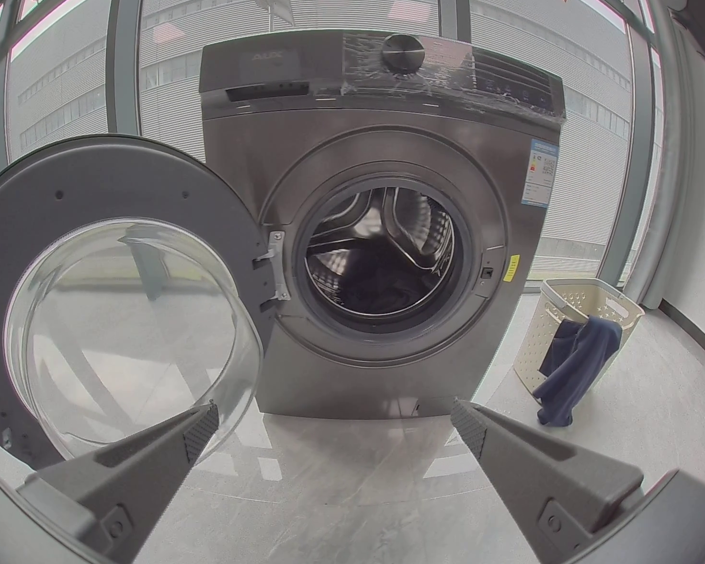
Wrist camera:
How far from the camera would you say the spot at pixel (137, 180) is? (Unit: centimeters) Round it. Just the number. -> 18
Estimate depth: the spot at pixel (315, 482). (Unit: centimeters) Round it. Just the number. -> 49
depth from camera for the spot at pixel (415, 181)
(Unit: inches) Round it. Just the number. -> 14
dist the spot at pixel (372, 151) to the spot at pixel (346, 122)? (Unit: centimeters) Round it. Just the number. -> 6
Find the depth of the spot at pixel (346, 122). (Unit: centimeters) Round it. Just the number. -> 31
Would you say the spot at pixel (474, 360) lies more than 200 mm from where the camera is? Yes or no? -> Yes
